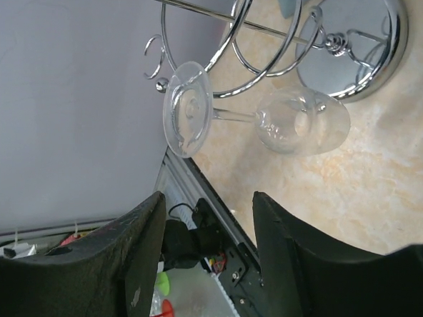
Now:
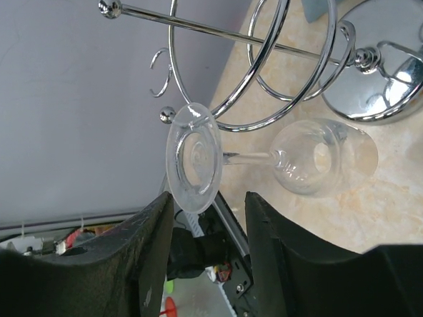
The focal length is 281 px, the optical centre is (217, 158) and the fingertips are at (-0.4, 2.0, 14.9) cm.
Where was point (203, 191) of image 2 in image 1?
[198, 136]
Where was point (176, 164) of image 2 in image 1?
[172, 121]
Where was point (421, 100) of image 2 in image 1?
[384, 75]
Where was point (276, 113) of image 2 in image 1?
[256, 77]
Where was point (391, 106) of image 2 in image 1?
[360, 83]
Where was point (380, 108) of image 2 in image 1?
[351, 86]
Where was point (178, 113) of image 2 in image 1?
[173, 78]
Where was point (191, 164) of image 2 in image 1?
[185, 117]
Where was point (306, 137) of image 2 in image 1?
[287, 103]
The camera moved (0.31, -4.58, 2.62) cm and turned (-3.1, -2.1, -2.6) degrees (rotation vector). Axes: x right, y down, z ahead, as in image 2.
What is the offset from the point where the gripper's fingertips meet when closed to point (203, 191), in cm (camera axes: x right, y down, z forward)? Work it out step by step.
In image 1: (198, 136)
Lens distortion: small
Without the rotation = (198, 136) rotated by (3.1, 2.1, 2.6) degrees = (210, 120)
Parallax in y = 120 - 191 = -71 px
Pixels from centre = 120 - 158 = -38 px
Depth = (focal length * move down - pixels from centre * move ahead) / parallax = (281 * (-4.58) - (-38) * 2.62) / (-71) = (-1286.98 - (-99.56)) / (-71) = -1187.42 / (-71) = 16.7 cm
Right of the camera = (x - centre x) * depth / focal length = (203 - 217) * 16.7 / 281 = -0.8 cm
Down from the camera = (y - centre y) * depth / focal length = (191 - 158) * 16.7 / 281 = 2.0 cm
Offset = (right, down, depth) - fingertips = (-0.8, 2.0, 16.7) - (-0.4, 2.0, 14.9) = (-0.4, 0.0, 1.8) cm
Between the fingers? maybe
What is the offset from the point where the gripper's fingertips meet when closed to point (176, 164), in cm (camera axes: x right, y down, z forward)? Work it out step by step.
In image 1: (172, 121)
Lens distortion: small
Without the rotation = (172, 121) rotated by (3.1, 2.1, 2.6) degrees = (184, 104)
Parallax in y = 104 - 164 = -60 px
Pixels from centre = 104 - 158 = -54 px
Depth = (focal length * move down - pixels from centre * move ahead) / parallax = (281 * (-4.58) - (-54) * 2.62) / (-60) = (-1286.98 - (-141.48)) / (-60) = -1145.5 / (-60) = 19.1 cm
Right of the camera = (x - centre x) * depth / focal length = (176 - 217) * 19.1 / 281 = -2.8 cm
Down from the camera = (y - centre y) * depth / focal length = (164 - 158) * 19.1 / 281 = 0.4 cm
Offset = (right, down, depth) - fingertips = (-2.8, 0.4, 19.1) - (-0.4, 2.0, 14.9) = (-2.4, -1.6, 4.2) cm
Between the fingers? no
